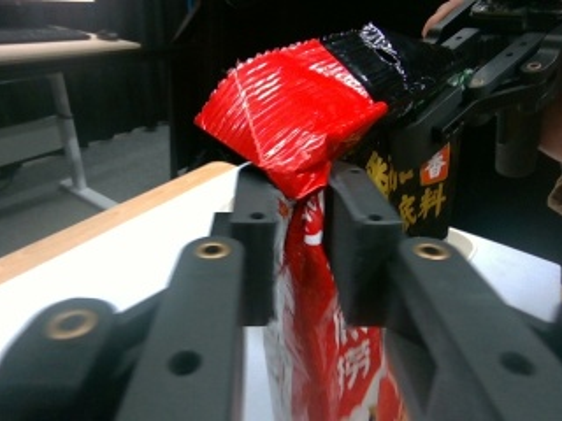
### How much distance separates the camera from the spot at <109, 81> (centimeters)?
approximately 228.8 cm

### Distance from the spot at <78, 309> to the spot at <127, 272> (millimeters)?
approximately 399 mm

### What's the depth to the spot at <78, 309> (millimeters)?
approximately 63 mm

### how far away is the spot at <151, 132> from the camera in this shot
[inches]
approximately 105.2 in

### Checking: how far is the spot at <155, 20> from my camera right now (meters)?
approximately 2.303 m

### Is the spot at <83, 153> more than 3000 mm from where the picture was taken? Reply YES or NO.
NO

